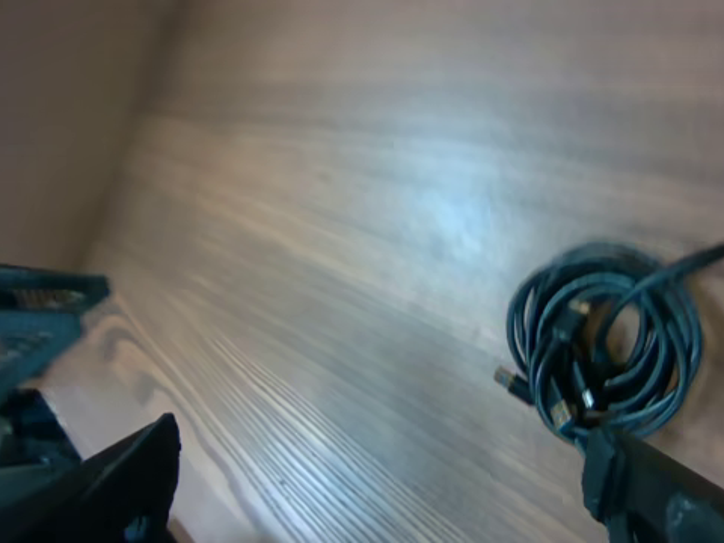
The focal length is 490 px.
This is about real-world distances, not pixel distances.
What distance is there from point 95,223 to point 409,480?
0.718m

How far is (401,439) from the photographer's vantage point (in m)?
0.394

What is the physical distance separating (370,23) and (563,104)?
24.7cm

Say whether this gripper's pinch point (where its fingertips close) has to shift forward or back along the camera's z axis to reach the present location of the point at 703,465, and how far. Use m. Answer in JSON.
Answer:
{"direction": "forward", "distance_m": 0.170}

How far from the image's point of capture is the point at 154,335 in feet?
2.180

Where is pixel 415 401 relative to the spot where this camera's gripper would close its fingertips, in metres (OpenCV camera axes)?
(0.038, 0.070, 0.297)

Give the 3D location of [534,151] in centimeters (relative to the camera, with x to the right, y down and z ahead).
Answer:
(13.1, -9.1, 36.5)

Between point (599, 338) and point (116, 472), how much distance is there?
28.4 centimetres

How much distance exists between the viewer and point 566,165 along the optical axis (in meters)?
0.347

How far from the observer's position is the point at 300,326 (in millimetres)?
491

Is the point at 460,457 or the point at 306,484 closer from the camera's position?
the point at 460,457

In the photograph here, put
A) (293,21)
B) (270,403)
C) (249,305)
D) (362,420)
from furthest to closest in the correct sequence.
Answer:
1. (293,21)
2. (249,305)
3. (270,403)
4. (362,420)

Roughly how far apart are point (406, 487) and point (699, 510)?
350 millimetres

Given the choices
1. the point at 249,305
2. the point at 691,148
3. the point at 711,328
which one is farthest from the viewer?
the point at 249,305

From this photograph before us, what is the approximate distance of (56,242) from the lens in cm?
82.1

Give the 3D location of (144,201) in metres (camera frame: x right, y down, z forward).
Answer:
(-0.327, -0.106, 0.753)

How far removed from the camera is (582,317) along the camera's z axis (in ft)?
0.962

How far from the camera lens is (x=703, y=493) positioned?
6.4 cm

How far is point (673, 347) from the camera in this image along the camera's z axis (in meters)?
0.262

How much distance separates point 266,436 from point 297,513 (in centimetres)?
8.1

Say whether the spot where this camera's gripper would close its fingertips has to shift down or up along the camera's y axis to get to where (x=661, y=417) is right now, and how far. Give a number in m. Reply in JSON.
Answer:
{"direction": "down", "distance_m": 0.045}

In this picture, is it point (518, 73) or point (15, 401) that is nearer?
point (518, 73)

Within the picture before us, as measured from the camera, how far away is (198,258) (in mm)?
631

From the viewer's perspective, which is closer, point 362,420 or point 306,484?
point 362,420

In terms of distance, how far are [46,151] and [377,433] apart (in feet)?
2.277

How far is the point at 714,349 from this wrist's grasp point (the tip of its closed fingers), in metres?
0.266

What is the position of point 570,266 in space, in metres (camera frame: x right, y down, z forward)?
(0.131, -0.003, 0.299)
